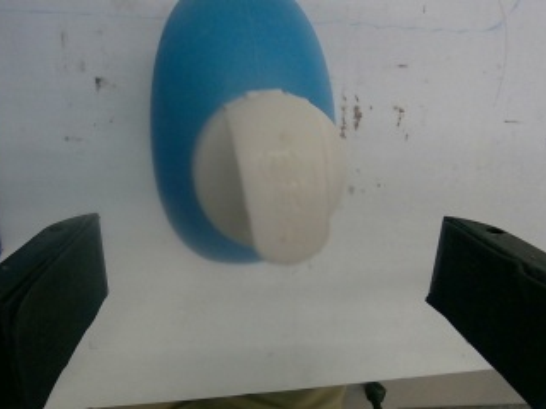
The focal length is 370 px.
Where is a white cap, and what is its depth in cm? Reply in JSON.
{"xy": [268, 166], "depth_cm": 6.8}
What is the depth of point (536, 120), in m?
0.293
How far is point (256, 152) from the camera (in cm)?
6.9
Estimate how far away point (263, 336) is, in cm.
31.0
